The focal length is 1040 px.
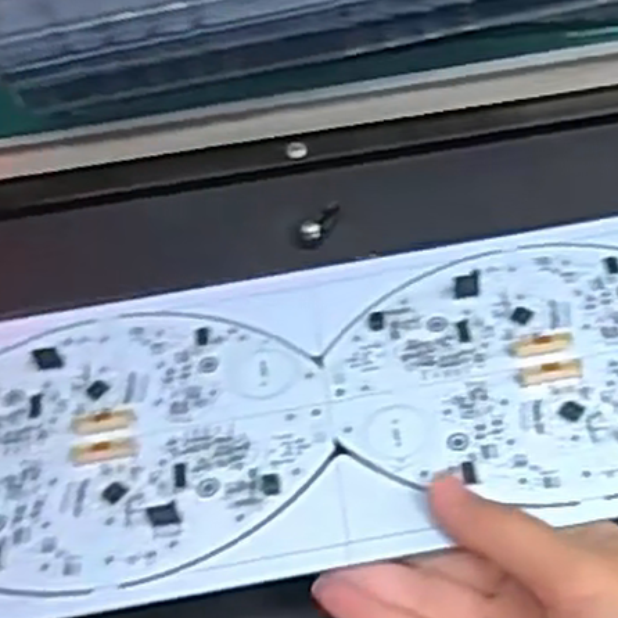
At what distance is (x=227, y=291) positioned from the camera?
0.421 m

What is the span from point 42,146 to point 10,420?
11.1 cm

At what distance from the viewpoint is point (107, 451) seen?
370 millimetres

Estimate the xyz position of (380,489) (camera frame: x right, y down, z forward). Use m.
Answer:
(0.024, 0.060, 0.342)

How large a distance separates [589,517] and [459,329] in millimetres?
93

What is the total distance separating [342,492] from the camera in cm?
34.5

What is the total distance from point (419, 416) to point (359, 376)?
29 mm

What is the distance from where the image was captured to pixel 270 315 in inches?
15.99

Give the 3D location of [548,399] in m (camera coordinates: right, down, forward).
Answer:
(0.083, 0.032, 0.356)

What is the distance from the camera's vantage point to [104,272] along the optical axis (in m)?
0.431

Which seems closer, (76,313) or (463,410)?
(463,410)

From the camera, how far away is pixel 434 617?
0.324 meters

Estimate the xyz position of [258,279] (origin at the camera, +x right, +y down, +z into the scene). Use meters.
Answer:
(-0.020, -0.011, 0.424)

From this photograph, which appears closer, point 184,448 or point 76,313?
point 184,448

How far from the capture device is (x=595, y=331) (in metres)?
0.374

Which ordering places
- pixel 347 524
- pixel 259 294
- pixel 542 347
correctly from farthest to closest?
pixel 259 294 → pixel 542 347 → pixel 347 524

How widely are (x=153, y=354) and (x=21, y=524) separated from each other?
0.263ft

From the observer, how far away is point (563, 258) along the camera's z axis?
40.0cm

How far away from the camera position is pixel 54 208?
0.435 metres

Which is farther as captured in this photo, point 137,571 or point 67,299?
point 67,299

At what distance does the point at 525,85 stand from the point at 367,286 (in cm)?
10.8

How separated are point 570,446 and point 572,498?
21mm

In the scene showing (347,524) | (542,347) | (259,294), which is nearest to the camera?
(347,524)
